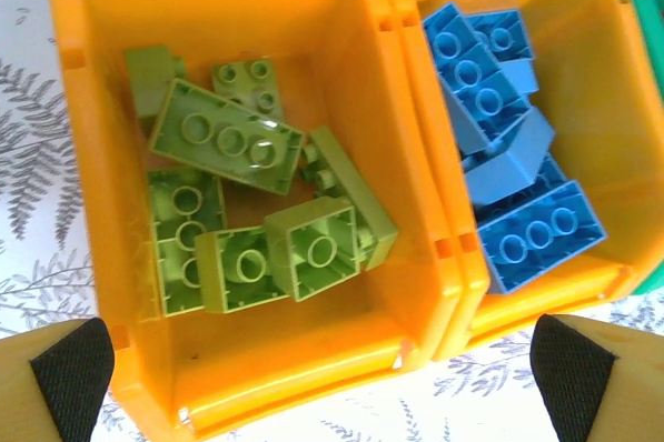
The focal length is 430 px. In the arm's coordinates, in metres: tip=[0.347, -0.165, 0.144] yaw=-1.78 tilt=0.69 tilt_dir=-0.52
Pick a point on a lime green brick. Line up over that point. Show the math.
Lime green brick: at (311, 234)
Going straight down, the gripper lands at: (267, 306)
Offset right in the image ≈ 0.016 m
Offset up in the image ≈ 0.028 m
Image right, in the arm's axes = (cos(yaw), sin(yaw)) = (cos(-1.78), sin(-1.78)) = (-0.208, -0.978)
Image up, in the arm's axes = (-sin(yaw), cos(yaw)) = (0.978, -0.208)
Move = offset right * image right + offset up * image up = 0.016 * (-0.208, -0.978) + 0.028 * (0.978, -0.208) = (0.024, -0.021) m
Target = tip + move = (0.347, -0.165) + (0.024, -0.021) = (0.371, -0.186) m
Distance to move = sqrt(0.024^2 + (-0.021)^2) = 0.032 m
Lined up before the move (within 0.02 m)? 0.032 >= 0.02, so no
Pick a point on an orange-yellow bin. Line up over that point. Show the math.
Orange-yellow bin: at (309, 9)
Going straight down, the gripper lands at: (267, 306)
Offset right in the image ≈ 0.015 m
Offset up in the image ≈ 0.127 m
Image right, in the arm's axes = (cos(yaw), sin(yaw)) = (cos(-1.78), sin(-1.78)) = (-0.208, -0.978)
Image up, in the arm's axes = (-sin(yaw), cos(yaw)) = (0.978, -0.208)
Move = offset right * image right + offset up * image up = 0.015 * (-0.208, -0.978) + 0.127 * (0.978, -0.208) = (0.121, -0.041) m
Target = tip + move = (0.347, -0.165) + (0.121, -0.041) = (0.468, -0.206) m
Distance to move = sqrt(0.121^2 + (-0.041)^2) = 0.128 m
Lined up before the move (within 0.02 m)? 0.128 >= 0.02, so no
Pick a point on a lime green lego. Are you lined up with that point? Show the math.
Lime green lego: at (205, 131)
Going straight down, the gripper lands at: (267, 306)
Offset right in the image ≈ -0.028 m
Offset up in the image ≈ 0.073 m
Image right, in the arm's axes = (cos(yaw), sin(yaw)) = (cos(-1.78), sin(-1.78)) = (-0.208, -0.978)
Image up, in the arm's axes = (-sin(yaw), cos(yaw)) = (0.978, -0.208)
Move = offset right * image right + offset up * image up = -0.028 * (-0.208, -0.978) + 0.073 * (0.978, -0.208) = (0.077, 0.012) m
Target = tip + move = (0.347, -0.165) + (0.077, 0.012) = (0.424, -0.153) m
Distance to move = sqrt(0.077^2 + 0.012^2) = 0.078 m
Lined up (within 0.02 m)? 0.078 >= 0.02, so no
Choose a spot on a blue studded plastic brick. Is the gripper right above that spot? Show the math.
Blue studded plastic brick: at (556, 225)
Going straight down, the gripper lands at: (267, 306)
Offset right in the image ≈ 0.139 m
Offset up in the image ≈ 0.033 m
Image right, in the arm's axes = (cos(yaw), sin(yaw)) = (cos(-1.78), sin(-1.78)) = (-0.208, -0.978)
Image up, in the arm's axes = (-sin(yaw), cos(yaw)) = (0.978, -0.208)
Move = offset right * image right + offset up * image up = 0.139 * (-0.208, -0.978) + 0.033 * (0.978, -0.208) = (0.003, -0.143) m
Target = tip + move = (0.347, -0.165) + (0.003, -0.143) = (0.350, -0.308) m
Distance to move = sqrt(0.003^2 + (-0.143)^2) = 0.143 m
Lined up (within 0.02 m)? 0.143 >= 0.02, so no
